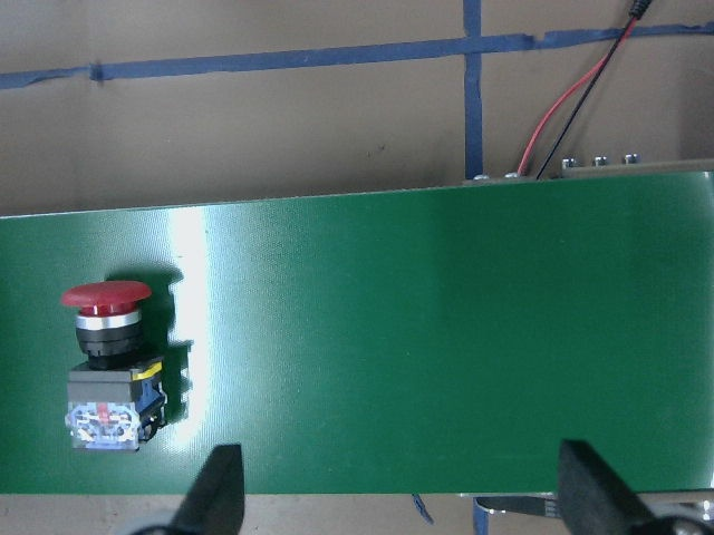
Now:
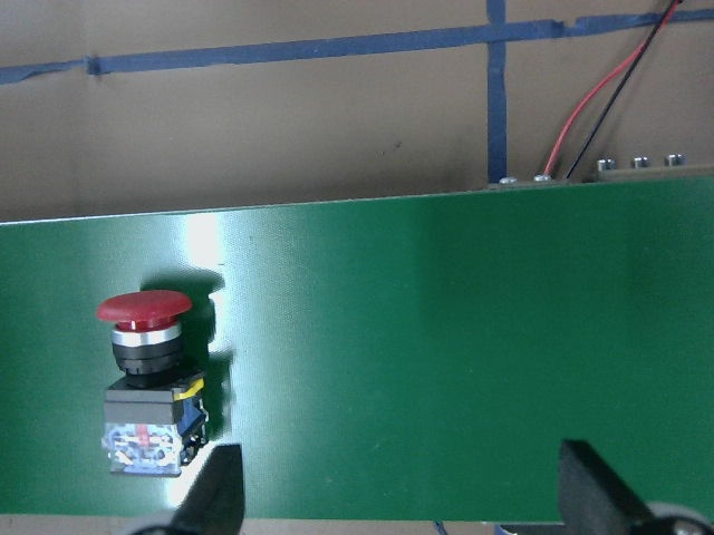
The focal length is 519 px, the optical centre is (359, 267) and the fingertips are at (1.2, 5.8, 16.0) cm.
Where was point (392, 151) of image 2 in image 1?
[376, 153]
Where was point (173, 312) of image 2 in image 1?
[133, 298]
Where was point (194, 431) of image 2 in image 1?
[153, 412]
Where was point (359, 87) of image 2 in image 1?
[346, 94]
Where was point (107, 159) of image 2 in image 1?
[107, 160]
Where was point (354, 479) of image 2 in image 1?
[334, 458]
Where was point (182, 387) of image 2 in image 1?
[140, 368]
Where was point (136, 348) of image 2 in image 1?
[98, 331]
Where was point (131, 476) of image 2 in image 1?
[92, 452]
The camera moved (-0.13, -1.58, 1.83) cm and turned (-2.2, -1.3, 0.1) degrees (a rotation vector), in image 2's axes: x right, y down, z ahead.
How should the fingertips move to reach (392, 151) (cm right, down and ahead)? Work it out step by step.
Same point in image 1: (376, 153)
Lens distortion: small
Without the rotation = (376, 153) rotated by (2.2, 1.3, -0.1) degrees = (388, 132)
Shift in y = 132 − 151 = -19 px
Pixels from centre = 132 − 267 = -135 px
Depth = (focal length × move down − pixels from centre × move ahead) ÷ shift = (519 × (-1.58) − (-135) × 1.83) ÷ (-19) = (-820.02 − (-247.05)) ÷ (-19) = -572.97 ÷ (-19) = 30.2 cm
Right of the camera = (x − centre x) × depth ÷ focal length = (392 − 359) × 30.2 ÷ 519 = 1.9 cm
Down from the camera = (y − centre y) × depth ÷ focal length = (151 − 267) × 30.2 ÷ 519 = -6.7 cm
From the fingertips = (right, down, depth) − fingertips = (1.9, -6.7, 30.2) − (1.2, 5.8, 16.0) = (0.7, -12.5, 14.2) cm
Would closing now pinch that exact spot? no
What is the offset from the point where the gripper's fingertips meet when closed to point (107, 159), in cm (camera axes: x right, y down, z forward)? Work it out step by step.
Same point in image 1: (107, 160)
Lens distortion: small
Without the rotation = (107, 160) rotated by (2.2, 1.3, -0.1) degrees = (119, 141)
Shift in y = 141 − 159 = -18 px
Pixels from centre = 141 − 267 = -126 px
Depth = (focal length × move down − pixels from centre × move ahead) ÷ shift = (519 × (-1.58) − (-126) × 1.83) ÷ (-18) = (-820.02 − (-230.58)) ÷ (-18) = -589.44 ÷ (-18) = 32.7 cm
Right of the camera = (x − centre x) × depth ÷ focal length = (107 − 359) × 32.7 ÷ 519 = -15.9 cm
Down from the camera = (y − centre y) × depth ÷ focal length = (159 − 267) × 32.7 ÷ 519 = -6.8 cm
From the fingertips = (right, down, depth) − fingertips = (-15.9, -6.8, 32.7) − (1.2, 5.8, 16.0) = (-17.1, -12.6, 16.7) cm
Would closing now pinch that exact spot? no
